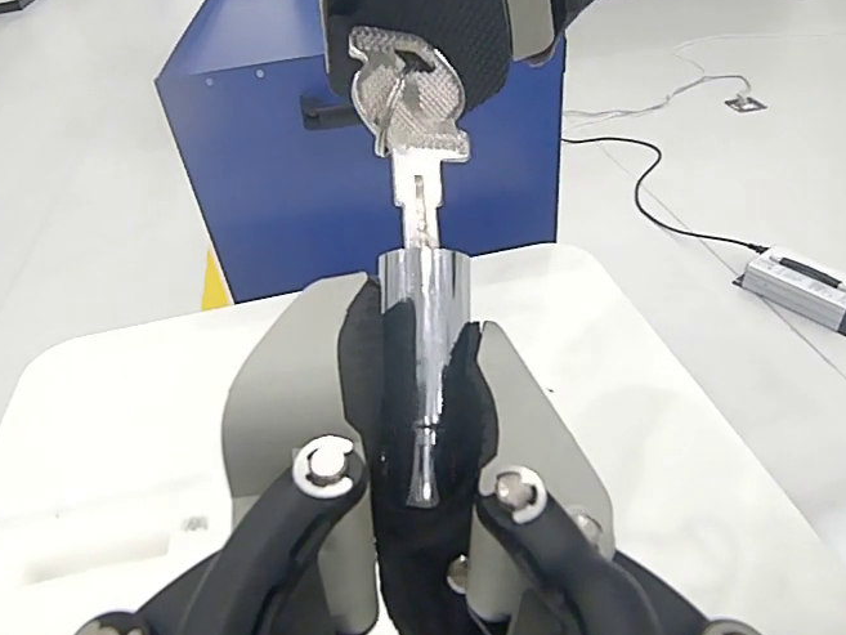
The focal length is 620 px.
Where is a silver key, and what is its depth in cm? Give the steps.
Pixel: (408, 94)
Edges: (376, 144), (460, 114)
Apparent size = √((460 - 376)² + (144 - 114)²) = 89 px
Actual size ≈ 2.0 cm
Depth = focal length × actual size / apparent size = 620 × 2.0 / 89 = 13.9 cm
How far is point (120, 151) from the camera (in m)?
2.55
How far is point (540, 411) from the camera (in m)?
0.10
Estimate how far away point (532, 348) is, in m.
0.56
